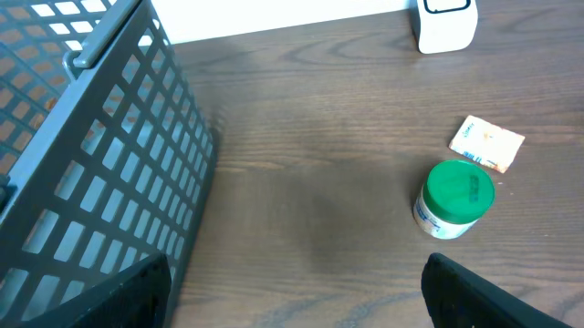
Question: Depth estimate for the spot at pixel column 356, row 158, please. Use cm. Leave out the unit.
Answer: 44.1

Question: What's the straight distance from the spot at pixel column 439, row 220 over to the spot at pixel column 18, row 290? Use cm. Leave out the unit.
Answer: 35.0

Question: The spot at pixel column 18, row 290 or the spot at pixel column 224, row 82: which one is nearer the camera?
Answer: spot at pixel column 18, row 290

